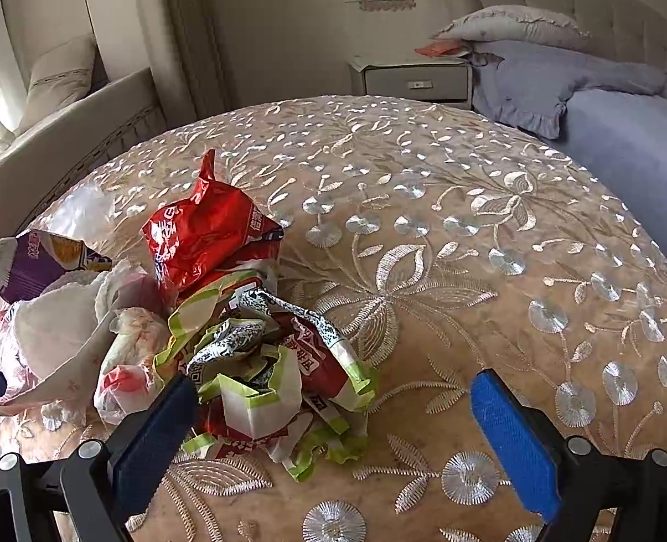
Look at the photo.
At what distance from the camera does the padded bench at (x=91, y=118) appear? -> The z-distance from the camera to the padded bench at (x=91, y=118) is 0.624 metres.
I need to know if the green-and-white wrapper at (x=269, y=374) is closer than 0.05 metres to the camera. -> no
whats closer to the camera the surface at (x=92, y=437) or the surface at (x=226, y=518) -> Of the surface at (x=92, y=437) and the surface at (x=226, y=518), the one in front from the camera's view is the surface at (x=226, y=518).
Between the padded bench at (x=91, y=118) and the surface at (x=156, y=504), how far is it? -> The distance separating the surface at (x=156, y=504) and the padded bench at (x=91, y=118) is roughly 0.879 metres.
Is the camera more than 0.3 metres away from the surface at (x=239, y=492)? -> no
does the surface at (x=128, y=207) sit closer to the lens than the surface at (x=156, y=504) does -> no
